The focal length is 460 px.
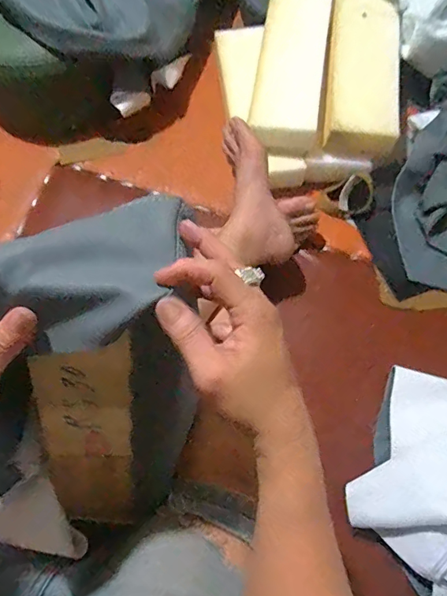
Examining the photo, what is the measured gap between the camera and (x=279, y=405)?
30.2 cm

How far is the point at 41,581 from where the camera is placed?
1.354 ft

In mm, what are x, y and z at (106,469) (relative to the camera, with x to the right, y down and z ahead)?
(-122, 178, 460)

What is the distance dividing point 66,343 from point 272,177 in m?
0.629

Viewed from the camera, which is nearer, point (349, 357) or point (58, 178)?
point (349, 357)

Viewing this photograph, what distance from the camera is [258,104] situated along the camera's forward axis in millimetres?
855

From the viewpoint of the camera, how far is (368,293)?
2.655ft

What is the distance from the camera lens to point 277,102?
0.873 m

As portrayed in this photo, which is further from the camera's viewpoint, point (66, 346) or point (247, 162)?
point (247, 162)

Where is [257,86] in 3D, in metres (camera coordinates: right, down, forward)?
(0.061, -0.380, 0.860)

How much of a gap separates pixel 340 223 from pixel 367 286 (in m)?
0.130

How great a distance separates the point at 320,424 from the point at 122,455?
0.384 metres

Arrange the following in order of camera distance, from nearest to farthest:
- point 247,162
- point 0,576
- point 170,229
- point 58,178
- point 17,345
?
point 17,345 → point 170,229 → point 0,576 → point 247,162 → point 58,178

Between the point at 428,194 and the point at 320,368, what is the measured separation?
1.144 ft

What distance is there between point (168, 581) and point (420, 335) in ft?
1.806

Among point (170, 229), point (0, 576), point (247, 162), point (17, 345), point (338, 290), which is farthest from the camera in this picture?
point (338, 290)

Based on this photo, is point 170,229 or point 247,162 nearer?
point 170,229

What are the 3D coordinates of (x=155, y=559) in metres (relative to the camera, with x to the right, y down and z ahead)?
(-0.069, 0.267, 0.447)

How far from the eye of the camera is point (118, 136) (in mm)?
922

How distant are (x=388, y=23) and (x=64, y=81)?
23.66 inches

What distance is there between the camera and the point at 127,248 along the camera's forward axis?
34.0 cm

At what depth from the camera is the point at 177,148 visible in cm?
95.6

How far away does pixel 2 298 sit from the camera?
0.313 metres
